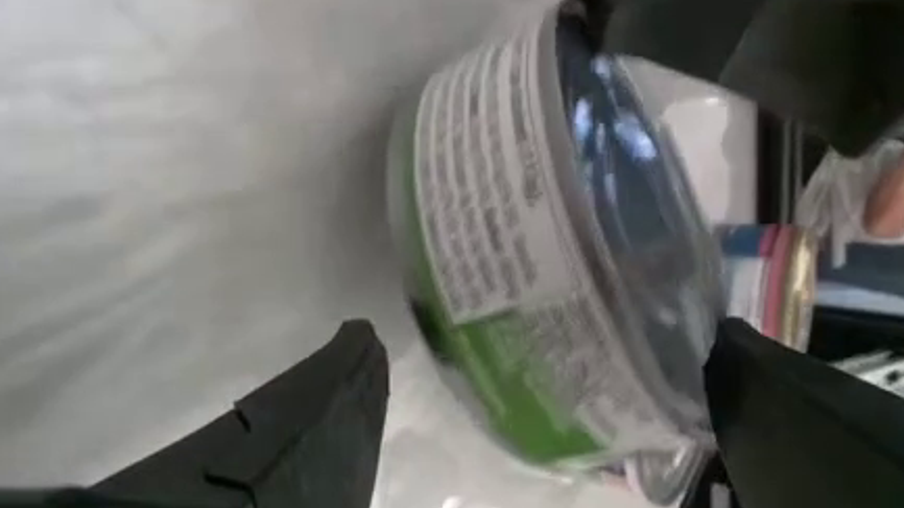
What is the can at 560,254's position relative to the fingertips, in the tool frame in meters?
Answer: right: 0.002 m; up: 0.018 m; forward: 0.000 m
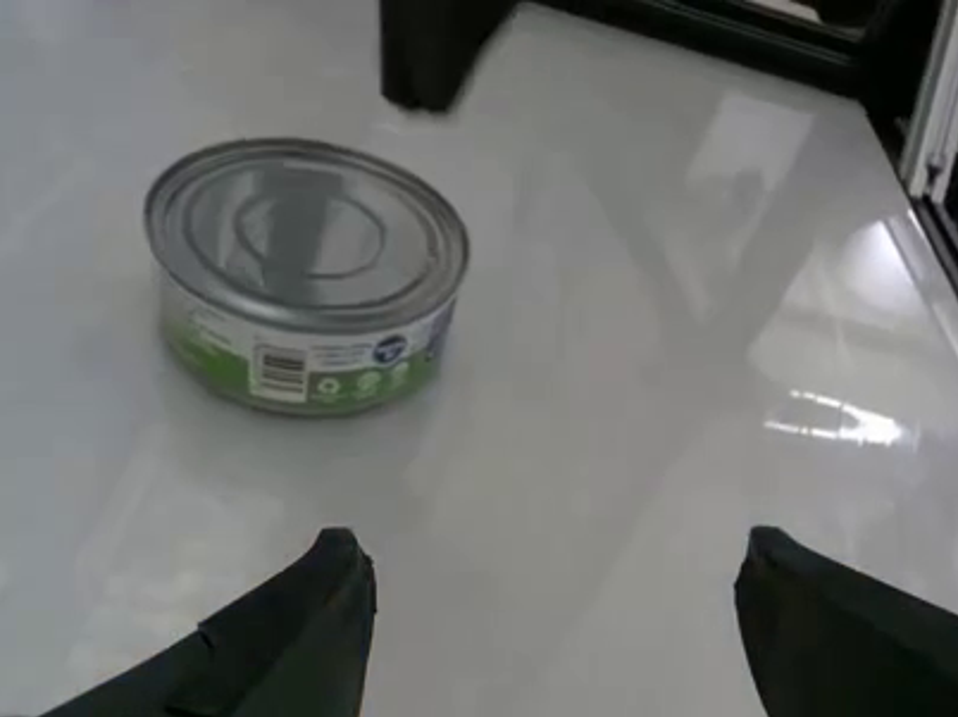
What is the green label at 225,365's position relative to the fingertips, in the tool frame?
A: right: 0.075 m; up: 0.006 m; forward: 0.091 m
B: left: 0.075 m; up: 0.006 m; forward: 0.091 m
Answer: B: left: 0.075 m; up: 0.006 m; forward: 0.091 m
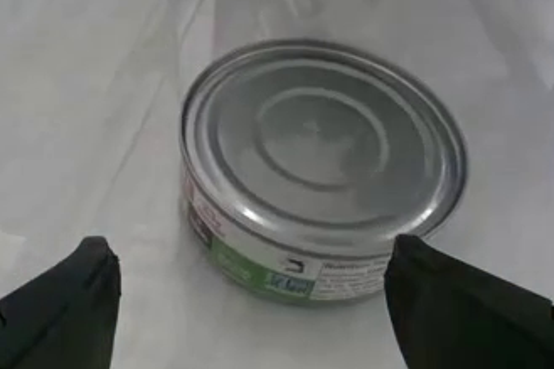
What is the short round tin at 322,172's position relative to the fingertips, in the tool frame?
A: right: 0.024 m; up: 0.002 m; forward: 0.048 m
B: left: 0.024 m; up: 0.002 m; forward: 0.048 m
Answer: A: right: 0.024 m; up: 0.002 m; forward: 0.048 m
